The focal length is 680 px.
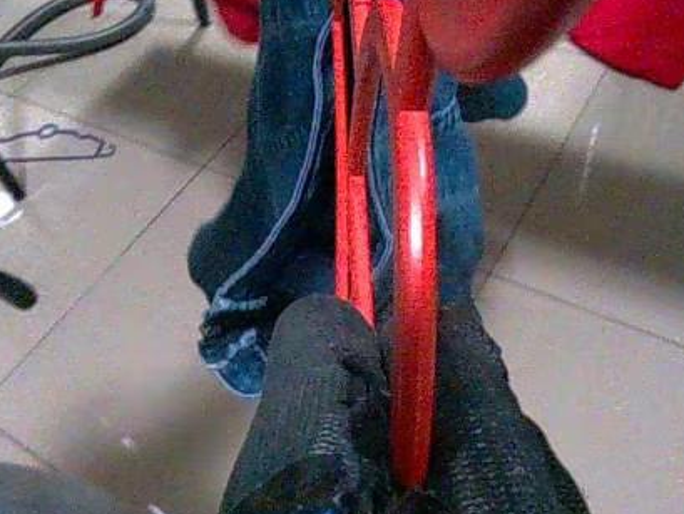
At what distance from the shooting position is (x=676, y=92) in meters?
1.144

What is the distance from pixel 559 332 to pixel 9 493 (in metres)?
0.710

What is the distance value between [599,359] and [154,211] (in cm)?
73.2

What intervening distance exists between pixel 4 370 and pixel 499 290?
728mm

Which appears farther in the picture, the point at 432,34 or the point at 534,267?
the point at 534,267

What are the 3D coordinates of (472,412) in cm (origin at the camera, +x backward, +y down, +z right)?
(-6.5, 1.5, 1.3)

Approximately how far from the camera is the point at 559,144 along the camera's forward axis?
1.104 metres

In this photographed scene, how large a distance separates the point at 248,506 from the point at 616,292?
94.0 cm

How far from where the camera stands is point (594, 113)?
1141 millimetres

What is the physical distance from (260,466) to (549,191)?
1040 millimetres

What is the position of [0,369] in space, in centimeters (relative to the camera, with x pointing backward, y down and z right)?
(-97.6, 16.6, -50.4)

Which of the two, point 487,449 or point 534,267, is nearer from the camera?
point 487,449

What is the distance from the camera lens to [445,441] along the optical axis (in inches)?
2.48

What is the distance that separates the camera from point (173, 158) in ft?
3.975

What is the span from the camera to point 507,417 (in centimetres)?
6.5

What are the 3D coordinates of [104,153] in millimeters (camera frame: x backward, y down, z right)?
(-1253, -192, -445)

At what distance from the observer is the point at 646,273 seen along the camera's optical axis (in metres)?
0.929

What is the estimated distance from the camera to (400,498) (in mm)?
60

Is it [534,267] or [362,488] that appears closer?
[362,488]

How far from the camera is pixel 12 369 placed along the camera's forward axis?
972 mm

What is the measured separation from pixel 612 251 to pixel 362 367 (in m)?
0.966
